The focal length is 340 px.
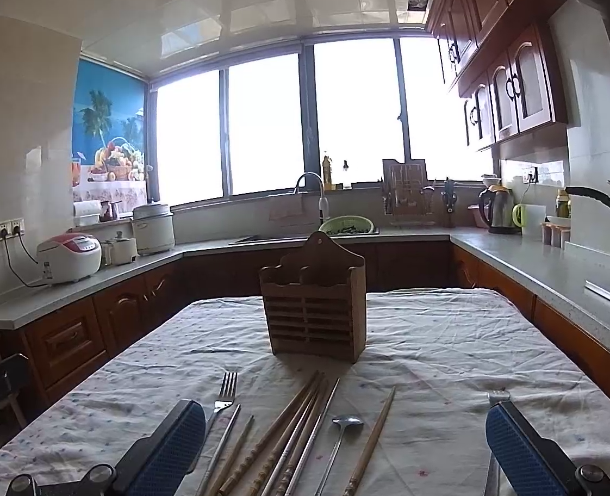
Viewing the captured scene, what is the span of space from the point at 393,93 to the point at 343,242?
4.342ft

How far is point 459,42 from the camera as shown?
4.688 ft

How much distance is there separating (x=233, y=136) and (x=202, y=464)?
2514 millimetres

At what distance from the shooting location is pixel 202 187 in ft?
8.463

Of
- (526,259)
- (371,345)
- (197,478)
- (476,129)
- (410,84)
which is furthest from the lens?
(410,84)

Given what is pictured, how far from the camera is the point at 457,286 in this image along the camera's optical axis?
138.2 centimetres

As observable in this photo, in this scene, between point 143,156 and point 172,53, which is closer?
point 172,53

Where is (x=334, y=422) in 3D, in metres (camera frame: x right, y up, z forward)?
(0.028, -0.183, 0.320)

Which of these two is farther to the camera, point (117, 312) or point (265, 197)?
point (265, 197)

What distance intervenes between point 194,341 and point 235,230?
1.797 m

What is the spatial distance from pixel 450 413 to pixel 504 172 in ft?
7.232

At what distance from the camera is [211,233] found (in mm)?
2405

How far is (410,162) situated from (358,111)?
59.8 centimetres

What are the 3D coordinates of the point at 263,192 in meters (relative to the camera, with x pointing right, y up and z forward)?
(-0.309, 0.411, 2.449)

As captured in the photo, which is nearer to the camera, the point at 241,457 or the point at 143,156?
the point at 241,457

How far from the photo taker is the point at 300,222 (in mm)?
2215

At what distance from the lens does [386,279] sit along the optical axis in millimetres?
1607

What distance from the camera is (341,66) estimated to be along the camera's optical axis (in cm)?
225.3

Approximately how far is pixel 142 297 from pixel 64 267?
0.423m

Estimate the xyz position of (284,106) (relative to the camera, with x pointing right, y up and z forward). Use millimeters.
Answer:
(-174, 1072, 2379)

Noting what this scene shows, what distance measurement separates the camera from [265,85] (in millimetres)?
2388

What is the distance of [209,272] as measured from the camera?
180.5 cm

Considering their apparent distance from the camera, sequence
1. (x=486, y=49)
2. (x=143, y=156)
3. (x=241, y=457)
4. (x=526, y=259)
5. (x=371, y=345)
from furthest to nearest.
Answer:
(x=143, y=156)
(x=486, y=49)
(x=526, y=259)
(x=371, y=345)
(x=241, y=457)
